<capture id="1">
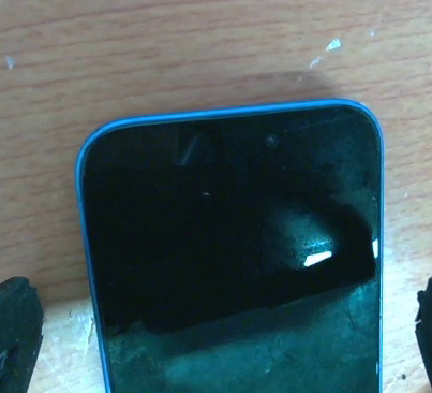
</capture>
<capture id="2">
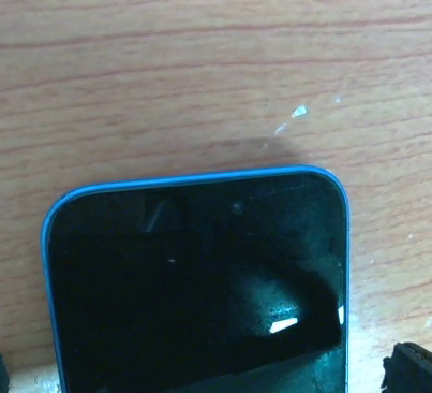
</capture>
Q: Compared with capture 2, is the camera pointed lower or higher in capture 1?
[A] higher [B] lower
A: [B]
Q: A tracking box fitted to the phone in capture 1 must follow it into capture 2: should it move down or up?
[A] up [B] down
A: [B]
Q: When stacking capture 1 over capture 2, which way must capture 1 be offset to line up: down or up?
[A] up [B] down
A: [B]
